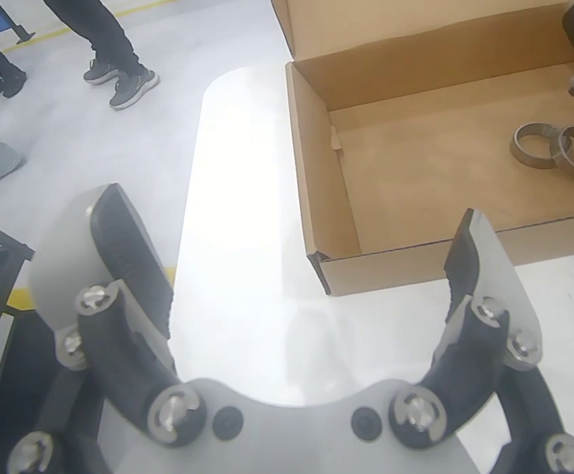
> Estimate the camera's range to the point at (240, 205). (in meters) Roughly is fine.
0.32
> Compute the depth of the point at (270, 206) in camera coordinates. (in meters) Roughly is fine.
0.31
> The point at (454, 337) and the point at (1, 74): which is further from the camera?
point at (1, 74)
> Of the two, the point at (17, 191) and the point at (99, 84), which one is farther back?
point at (99, 84)
